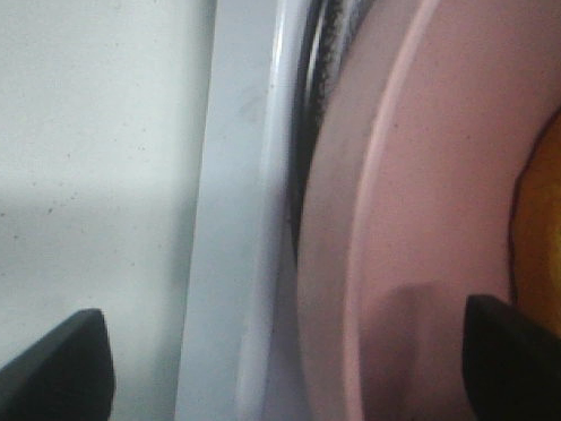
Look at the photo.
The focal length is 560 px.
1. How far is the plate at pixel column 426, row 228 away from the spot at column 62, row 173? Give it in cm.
8.9 centimetres
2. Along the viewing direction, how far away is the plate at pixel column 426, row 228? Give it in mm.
142 millimetres
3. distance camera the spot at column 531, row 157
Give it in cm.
16.1 centimetres
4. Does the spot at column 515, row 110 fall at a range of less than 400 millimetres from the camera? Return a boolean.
True
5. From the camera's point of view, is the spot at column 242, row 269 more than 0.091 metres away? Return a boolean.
True
